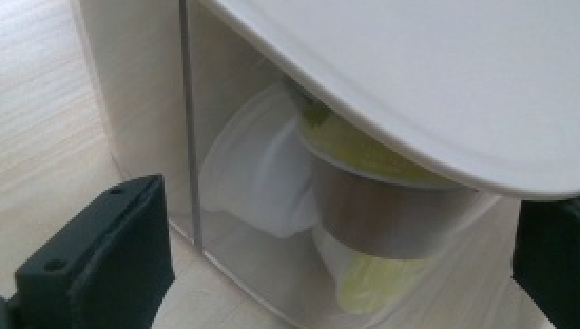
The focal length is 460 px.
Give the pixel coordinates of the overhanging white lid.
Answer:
(473,53)

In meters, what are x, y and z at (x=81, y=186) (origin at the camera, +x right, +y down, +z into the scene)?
(-0.088, 0.009, 0.194)

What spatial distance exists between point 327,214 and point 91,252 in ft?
0.208

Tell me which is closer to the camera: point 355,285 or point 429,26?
point 429,26

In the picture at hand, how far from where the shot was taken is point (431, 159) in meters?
0.070

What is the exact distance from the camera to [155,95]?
12.9 cm

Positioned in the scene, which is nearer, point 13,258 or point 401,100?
point 401,100

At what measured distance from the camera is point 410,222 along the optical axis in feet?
0.343

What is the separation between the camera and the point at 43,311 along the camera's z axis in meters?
0.064

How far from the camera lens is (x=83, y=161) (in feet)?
0.665

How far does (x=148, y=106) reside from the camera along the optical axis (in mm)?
136

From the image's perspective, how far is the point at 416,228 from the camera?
106 mm

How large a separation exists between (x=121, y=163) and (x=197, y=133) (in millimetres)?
79

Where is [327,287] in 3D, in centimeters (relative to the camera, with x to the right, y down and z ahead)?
(1.5, 4.8, 17.7)

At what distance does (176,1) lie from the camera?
0.096 meters

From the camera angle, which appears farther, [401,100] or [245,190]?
[245,190]

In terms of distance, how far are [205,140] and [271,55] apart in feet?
0.180

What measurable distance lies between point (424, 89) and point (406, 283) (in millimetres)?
122
